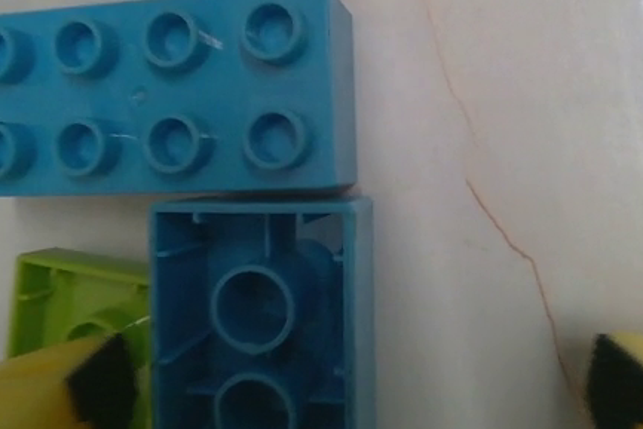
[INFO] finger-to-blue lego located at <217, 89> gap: 0.049 m
